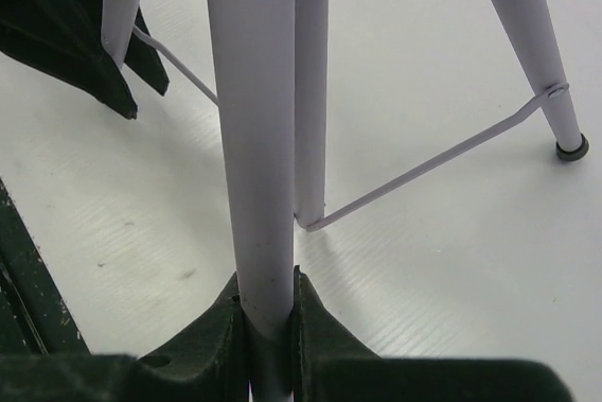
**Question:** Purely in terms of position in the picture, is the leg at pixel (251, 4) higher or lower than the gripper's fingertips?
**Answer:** Higher.

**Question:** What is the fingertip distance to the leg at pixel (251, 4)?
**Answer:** 10.0 centimeters.

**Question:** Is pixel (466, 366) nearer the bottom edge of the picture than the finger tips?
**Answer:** Yes.

